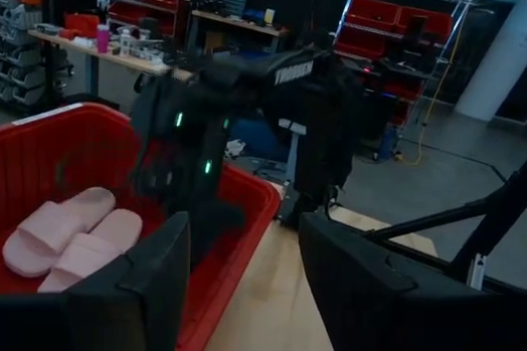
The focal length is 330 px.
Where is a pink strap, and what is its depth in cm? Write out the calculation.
Location: (51, 225)
Endpoints: (42, 243), (64, 210)
Span in pixels = √((64 − 42)² + (243 − 210)²) = 40 px
True span ≈ 6.6 cm
Distance = focal length × true span ÷ span in pixels = 330 × 6.6 ÷ 40 = 54.5 cm
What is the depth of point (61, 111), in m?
0.598
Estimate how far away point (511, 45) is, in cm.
486.5
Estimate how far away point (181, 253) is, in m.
0.087
